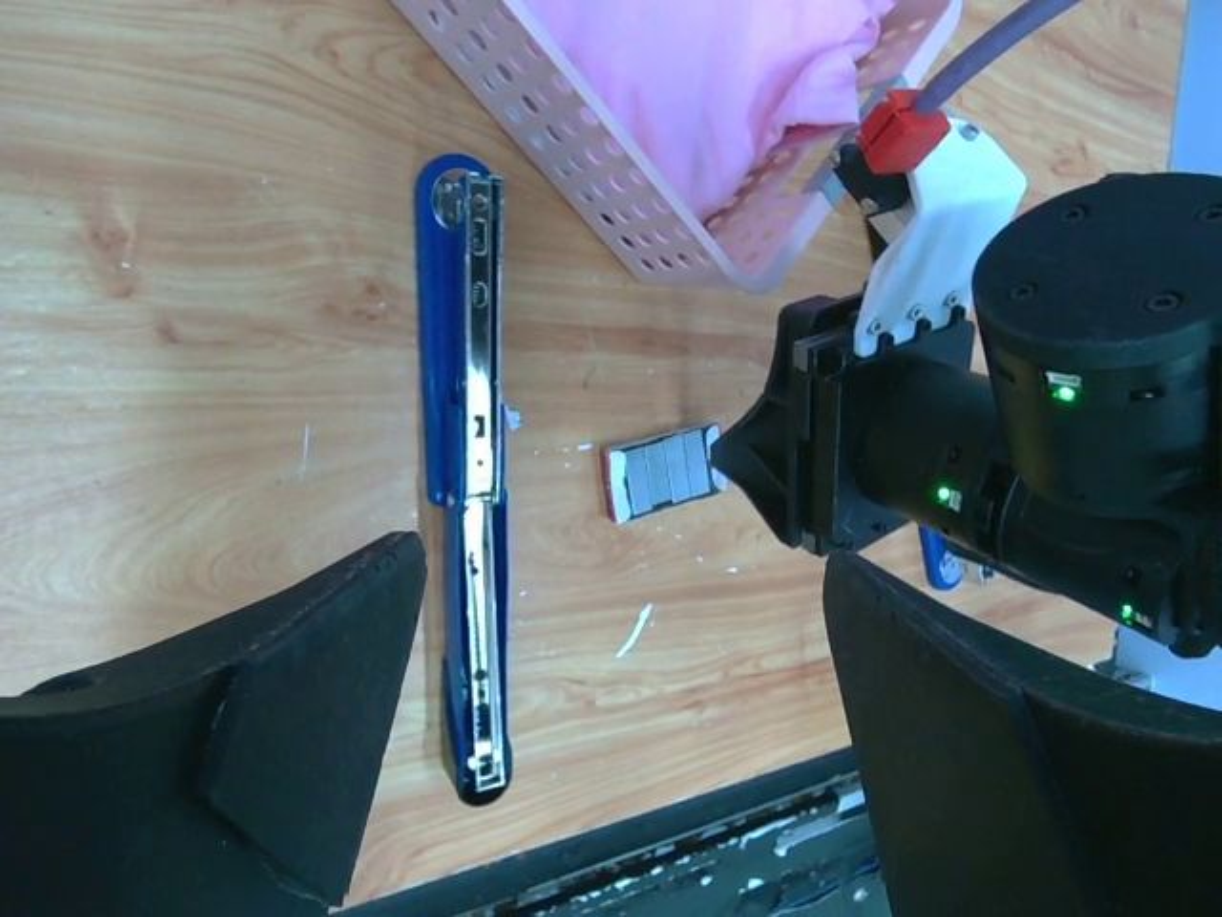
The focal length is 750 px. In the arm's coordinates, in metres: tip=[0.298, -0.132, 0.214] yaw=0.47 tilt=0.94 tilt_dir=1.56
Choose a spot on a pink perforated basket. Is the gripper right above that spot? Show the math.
Pink perforated basket: pixel (499, 48)
Spot straight below the gripper: (374, 473)
Error right in the picture ≈ 0.032 m
Error up in the picture ≈ 0.164 m
Picture right, in the arm's axes = (cos(yaw), sin(yaw)) = (cos(0.47), sin(0.47)) = (0.892, 0.453)
Picture up, in the arm's axes = (-sin(yaw), cos(yaw)) = (-0.453, 0.892)
Move = error right × picture right + error up × picture up = 0.032 × (0.892, 0.453) + 0.164 × (-0.453, 0.892) = (-0.046, 0.161) m
New position = tip + move = (0.298, -0.132) + (-0.046, 0.161) = (0.252, 0.029) m
Length of the move = √((-0.046)² + 0.161²) = 0.167 m
Lined up (within 0.02 m)? 0.167 ≥ 0.02, so no
